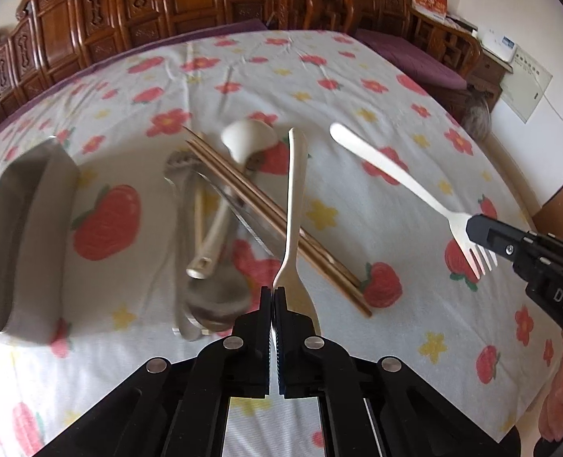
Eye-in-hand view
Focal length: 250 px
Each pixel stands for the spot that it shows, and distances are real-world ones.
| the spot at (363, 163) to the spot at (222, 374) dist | 0.216 metres |
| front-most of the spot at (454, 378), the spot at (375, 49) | the spot at (454, 378) |
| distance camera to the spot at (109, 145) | 0.227 metres |
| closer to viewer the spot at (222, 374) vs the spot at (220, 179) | the spot at (222, 374) |
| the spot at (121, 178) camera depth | 0.202 metres |
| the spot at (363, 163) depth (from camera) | 0.223 metres |
